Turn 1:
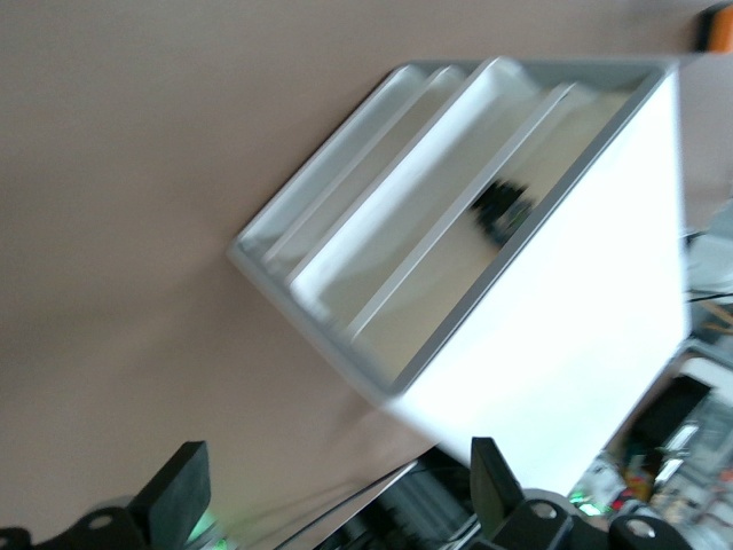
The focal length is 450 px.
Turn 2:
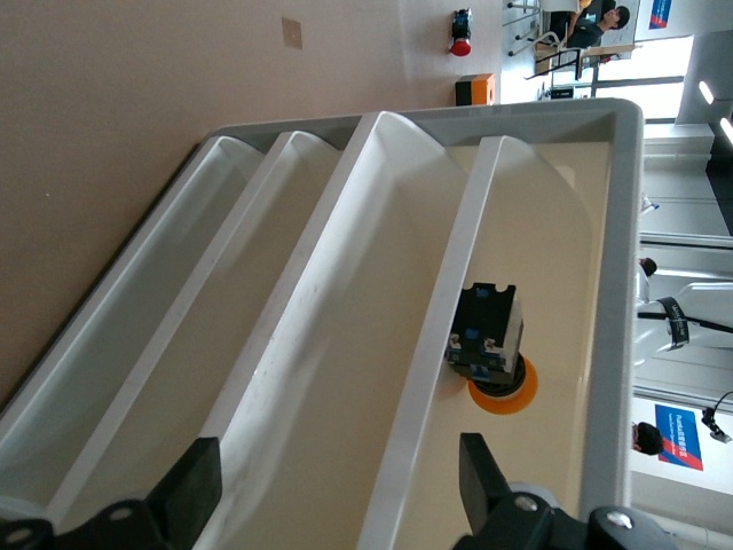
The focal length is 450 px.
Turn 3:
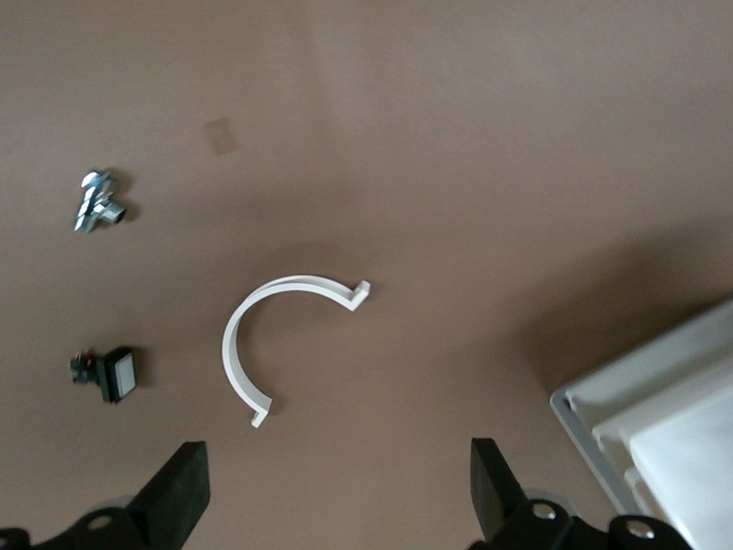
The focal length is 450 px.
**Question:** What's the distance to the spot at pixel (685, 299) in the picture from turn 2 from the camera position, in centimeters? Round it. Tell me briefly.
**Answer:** 56 centimetres, roughly.

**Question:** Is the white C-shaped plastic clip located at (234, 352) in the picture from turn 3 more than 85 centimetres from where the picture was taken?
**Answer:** No.

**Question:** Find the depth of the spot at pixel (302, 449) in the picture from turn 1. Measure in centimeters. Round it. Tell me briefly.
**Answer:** 63 centimetres.

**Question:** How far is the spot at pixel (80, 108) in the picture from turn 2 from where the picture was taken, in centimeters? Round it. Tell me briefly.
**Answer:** It's roughly 25 centimetres from the lens.

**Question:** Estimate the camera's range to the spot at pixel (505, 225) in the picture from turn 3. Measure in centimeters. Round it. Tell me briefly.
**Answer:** Estimated at 43 centimetres.

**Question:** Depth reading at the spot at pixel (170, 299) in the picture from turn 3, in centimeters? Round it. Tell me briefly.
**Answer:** Around 45 centimetres.

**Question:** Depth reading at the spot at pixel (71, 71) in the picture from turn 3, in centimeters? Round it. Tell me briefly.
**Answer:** 38 centimetres, roughly.

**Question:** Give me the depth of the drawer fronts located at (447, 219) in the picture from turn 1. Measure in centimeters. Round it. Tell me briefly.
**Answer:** 31 centimetres or so.

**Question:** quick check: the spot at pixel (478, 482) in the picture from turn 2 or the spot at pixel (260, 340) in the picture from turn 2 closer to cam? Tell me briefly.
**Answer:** The spot at pixel (478, 482) in the picture from turn 2 is closer.

